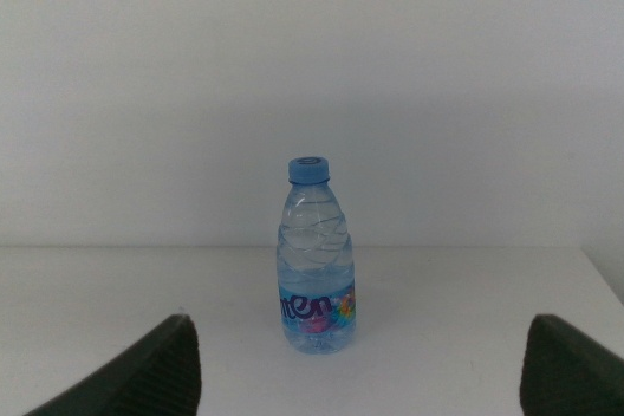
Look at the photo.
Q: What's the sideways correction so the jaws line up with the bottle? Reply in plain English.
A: 2.2 centimeters left to line up with the bottle.
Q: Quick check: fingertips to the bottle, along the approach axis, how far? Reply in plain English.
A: 28.8 centimeters from the fingertips.
